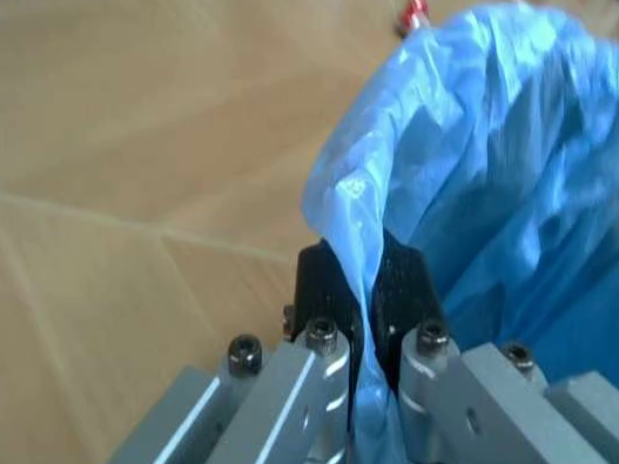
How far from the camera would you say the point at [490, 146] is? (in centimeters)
17.1 cm or so.
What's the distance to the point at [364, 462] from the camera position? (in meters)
Close to 0.105 m.
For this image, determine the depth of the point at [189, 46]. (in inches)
Around 28.5 in.
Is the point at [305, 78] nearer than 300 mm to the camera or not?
nope
